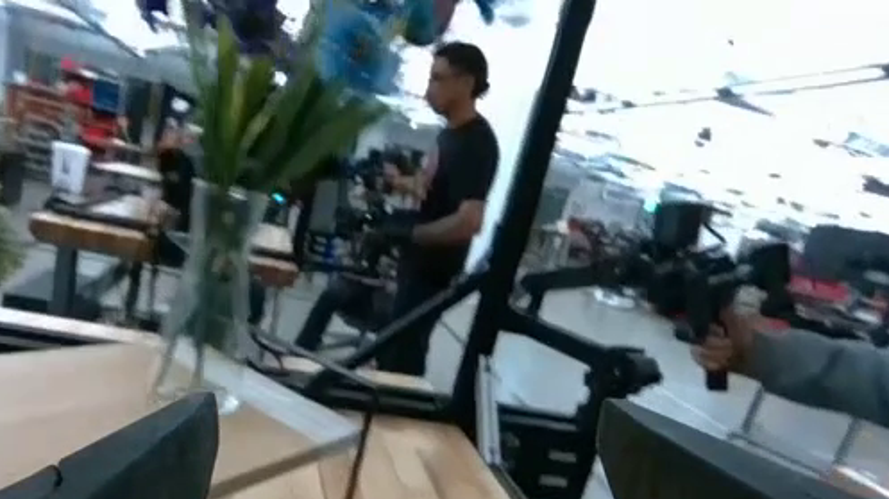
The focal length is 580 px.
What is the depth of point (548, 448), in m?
0.888
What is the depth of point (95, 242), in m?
1.649
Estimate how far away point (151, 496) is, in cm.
7.9
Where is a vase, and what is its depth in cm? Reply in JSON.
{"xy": [208, 312], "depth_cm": 37.5}
